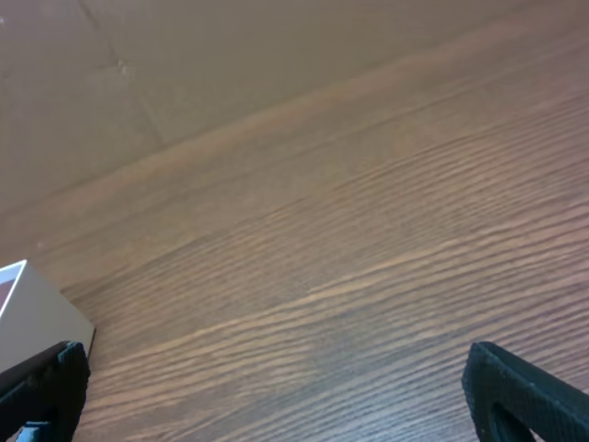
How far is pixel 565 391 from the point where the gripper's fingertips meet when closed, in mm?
58

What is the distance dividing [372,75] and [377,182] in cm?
25.8

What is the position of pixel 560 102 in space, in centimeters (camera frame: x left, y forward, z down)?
(-25.8, 39.9, -11.5)

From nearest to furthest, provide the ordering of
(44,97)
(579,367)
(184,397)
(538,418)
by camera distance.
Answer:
(538,418), (579,367), (184,397), (44,97)

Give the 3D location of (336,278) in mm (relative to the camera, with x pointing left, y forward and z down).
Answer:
(-33, 314, 44)

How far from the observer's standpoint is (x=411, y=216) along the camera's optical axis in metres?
0.340

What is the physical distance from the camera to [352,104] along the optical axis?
20.68 inches

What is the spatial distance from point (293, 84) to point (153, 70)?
20.1cm

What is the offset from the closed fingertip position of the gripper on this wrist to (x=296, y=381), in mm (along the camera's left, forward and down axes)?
(-7, 164, 70)

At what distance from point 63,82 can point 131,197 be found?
0.602 ft

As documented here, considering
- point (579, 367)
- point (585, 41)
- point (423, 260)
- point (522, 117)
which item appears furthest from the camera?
point (585, 41)

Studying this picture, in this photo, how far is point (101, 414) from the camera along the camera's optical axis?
281mm

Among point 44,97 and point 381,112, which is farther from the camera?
point 44,97

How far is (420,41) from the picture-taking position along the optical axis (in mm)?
598

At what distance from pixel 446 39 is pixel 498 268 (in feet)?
1.437

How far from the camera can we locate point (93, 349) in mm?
331

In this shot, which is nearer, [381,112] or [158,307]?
[158,307]

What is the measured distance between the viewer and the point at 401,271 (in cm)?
30.1

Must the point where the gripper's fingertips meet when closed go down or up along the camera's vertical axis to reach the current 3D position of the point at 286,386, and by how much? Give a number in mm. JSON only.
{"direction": "down", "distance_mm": 72}

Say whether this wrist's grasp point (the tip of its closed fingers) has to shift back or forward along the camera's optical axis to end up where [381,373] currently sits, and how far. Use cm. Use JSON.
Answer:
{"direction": "forward", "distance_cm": 15.3}

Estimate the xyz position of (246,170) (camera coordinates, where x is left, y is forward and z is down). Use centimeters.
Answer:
(5.9, 48.0, -6.2)

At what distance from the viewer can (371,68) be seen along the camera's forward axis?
597 millimetres

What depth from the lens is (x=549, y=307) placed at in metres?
0.250

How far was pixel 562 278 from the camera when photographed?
261 millimetres

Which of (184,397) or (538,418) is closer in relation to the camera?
(538,418)

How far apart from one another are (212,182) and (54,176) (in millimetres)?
293

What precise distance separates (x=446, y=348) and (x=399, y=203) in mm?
144
